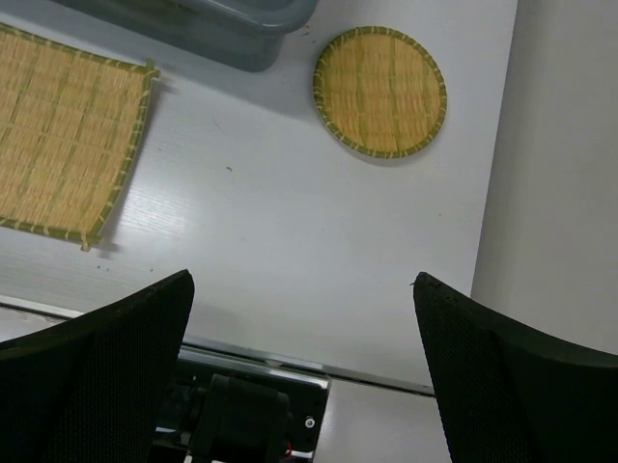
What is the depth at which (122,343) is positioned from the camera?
95 millimetres

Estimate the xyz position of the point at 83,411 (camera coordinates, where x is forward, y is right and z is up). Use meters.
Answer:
(0.080, -0.050, -0.039)

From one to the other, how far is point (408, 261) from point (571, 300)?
17.7 cm

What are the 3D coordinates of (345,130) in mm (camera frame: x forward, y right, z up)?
(474, 35, 123)

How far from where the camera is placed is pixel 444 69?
51.8 cm

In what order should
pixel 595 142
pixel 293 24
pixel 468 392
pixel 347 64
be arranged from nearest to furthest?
pixel 468 392 → pixel 293 24 → pixel 595 142 → pixel 347 64

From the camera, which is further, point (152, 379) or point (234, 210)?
point (234, 210)

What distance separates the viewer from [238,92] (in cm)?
46.2

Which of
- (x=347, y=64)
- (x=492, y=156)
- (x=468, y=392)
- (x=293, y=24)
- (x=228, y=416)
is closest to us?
(x=468, y=392)

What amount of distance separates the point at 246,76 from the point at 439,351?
0.44 meters

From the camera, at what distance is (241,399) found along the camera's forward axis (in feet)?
0.98

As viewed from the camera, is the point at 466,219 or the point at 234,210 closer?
the point at 234,210

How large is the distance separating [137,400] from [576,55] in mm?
566

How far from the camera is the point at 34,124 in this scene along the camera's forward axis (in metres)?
0.41

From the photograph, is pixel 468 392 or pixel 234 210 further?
pixel 234 210

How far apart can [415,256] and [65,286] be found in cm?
40.6

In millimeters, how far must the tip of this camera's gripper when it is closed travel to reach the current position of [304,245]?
309

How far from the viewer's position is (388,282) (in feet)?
1.55

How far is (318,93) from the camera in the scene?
46.6 cm

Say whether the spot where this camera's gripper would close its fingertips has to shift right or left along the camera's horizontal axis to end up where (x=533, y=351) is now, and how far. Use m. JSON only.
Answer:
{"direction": "right", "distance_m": 0.046}

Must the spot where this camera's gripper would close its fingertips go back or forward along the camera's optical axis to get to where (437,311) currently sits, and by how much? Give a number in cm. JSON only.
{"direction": "back", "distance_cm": 3.3}

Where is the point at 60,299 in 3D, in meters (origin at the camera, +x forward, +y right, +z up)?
(0.402, -0.276, -0.076)

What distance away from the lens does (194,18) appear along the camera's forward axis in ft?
1.28

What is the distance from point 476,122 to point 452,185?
99 millimetres

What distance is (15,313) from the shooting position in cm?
38.7

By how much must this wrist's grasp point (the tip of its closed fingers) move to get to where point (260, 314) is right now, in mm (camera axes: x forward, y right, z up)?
(291, -61, -81)

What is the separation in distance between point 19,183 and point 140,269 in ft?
0.51
